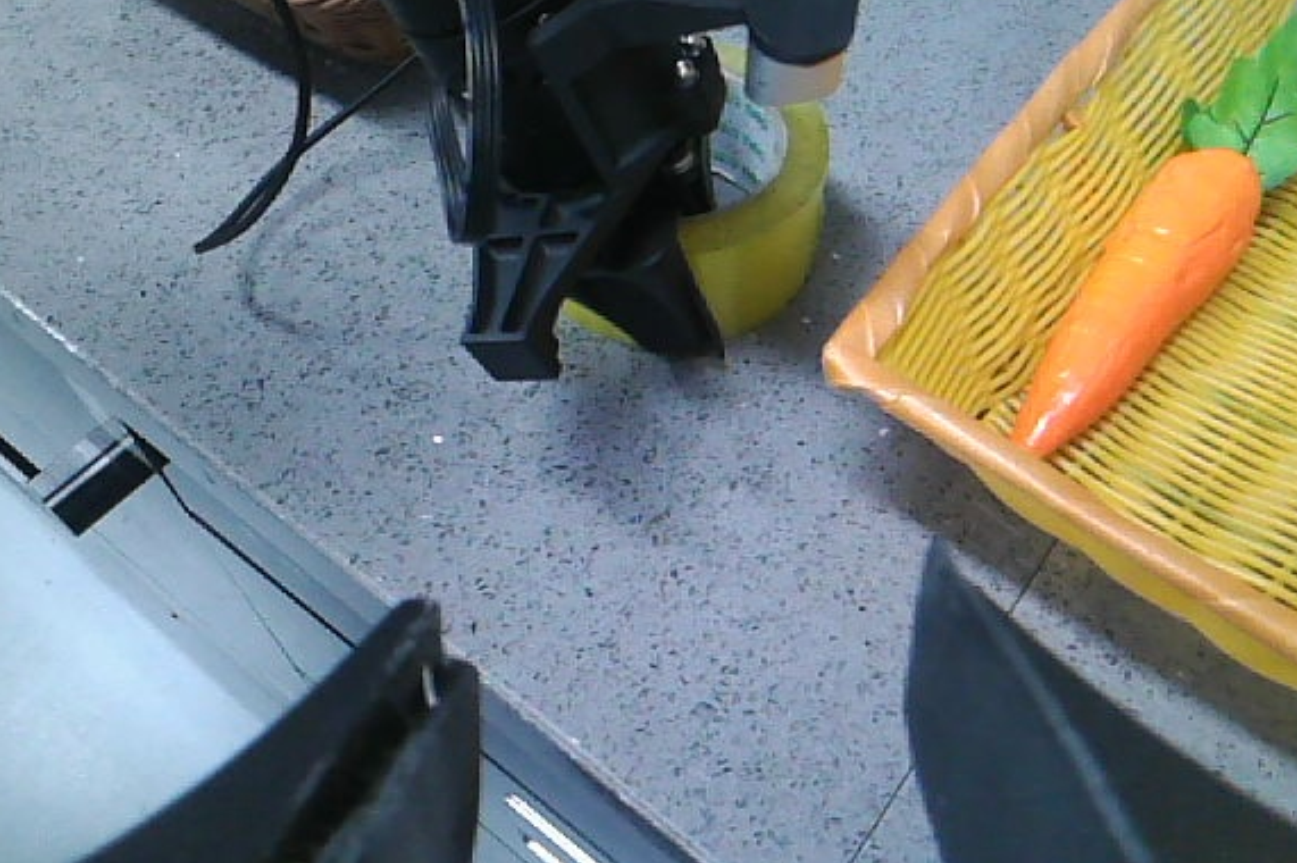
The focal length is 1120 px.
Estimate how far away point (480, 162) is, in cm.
26.4
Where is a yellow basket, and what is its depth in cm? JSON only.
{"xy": [1232, 493], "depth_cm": 34.3}
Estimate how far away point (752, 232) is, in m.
0.358
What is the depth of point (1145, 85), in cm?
40.4
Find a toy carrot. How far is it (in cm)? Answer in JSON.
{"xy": [1177, 244], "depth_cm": 36.0}
